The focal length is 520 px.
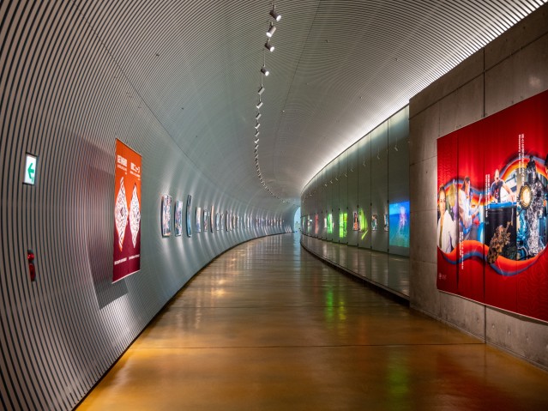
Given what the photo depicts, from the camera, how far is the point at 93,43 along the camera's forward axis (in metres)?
6.10

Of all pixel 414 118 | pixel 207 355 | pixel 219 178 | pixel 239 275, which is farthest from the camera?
pixel 219 178

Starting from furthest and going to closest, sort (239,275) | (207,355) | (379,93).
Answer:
(239,275)
(379,93)
(207,355)

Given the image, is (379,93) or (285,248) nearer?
(379,93)

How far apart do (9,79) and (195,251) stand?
52.7ft

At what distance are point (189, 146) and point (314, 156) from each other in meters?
15.4

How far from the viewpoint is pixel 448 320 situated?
32.1ft

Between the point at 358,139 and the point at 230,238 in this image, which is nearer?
the point at 358,139

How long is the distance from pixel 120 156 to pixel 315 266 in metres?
15.8

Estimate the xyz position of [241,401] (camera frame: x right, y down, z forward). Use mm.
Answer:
(-344, 2075, 5537)

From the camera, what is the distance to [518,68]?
7.53 metres

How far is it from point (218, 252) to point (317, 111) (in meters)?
12.8

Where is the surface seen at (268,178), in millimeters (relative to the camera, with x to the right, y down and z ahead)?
(-403, -2107, 41490)

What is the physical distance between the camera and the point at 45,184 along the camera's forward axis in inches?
210

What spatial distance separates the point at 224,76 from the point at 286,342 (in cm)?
698

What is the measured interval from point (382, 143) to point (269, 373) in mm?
13028

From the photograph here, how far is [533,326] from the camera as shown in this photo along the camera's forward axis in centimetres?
703

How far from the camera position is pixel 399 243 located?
17560 mm

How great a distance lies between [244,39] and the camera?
1074 cm

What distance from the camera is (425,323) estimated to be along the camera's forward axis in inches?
393

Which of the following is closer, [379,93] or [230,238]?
[379,93]

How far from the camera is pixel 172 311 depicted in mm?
11344

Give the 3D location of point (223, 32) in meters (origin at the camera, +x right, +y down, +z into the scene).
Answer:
(-0.96, -3.28, 9.92)
